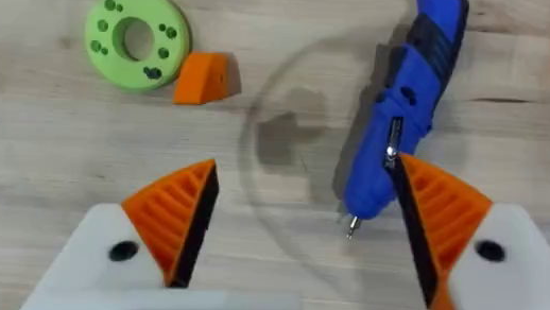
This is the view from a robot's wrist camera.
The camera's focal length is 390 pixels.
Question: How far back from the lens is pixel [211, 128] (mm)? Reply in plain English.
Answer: From the lens, pixel [211, 128] is about 378 mm away.

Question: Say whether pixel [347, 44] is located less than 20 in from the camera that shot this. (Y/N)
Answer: Y

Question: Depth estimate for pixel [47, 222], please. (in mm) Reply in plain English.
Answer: Looking through the camera, pixel [47, 222] is about 414 mm away.

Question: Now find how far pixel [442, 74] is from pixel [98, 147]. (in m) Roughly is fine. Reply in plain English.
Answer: A string stretched from pixel [98, 147] to pixel [442, 74] would measure 0.33 m.

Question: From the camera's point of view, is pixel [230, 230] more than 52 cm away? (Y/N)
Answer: N

